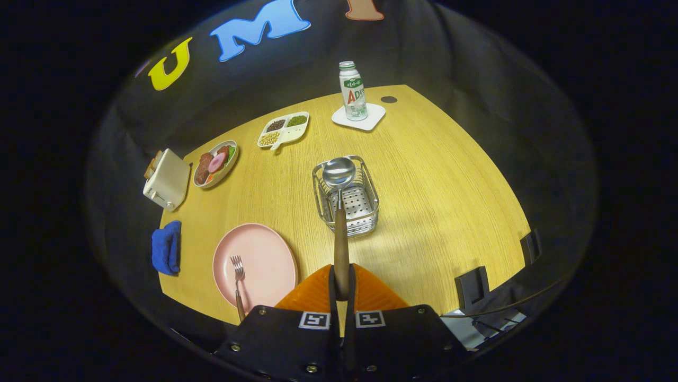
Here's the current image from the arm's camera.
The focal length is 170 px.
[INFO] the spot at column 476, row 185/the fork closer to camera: fork
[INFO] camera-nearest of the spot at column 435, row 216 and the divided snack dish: spot at column 435, row 216
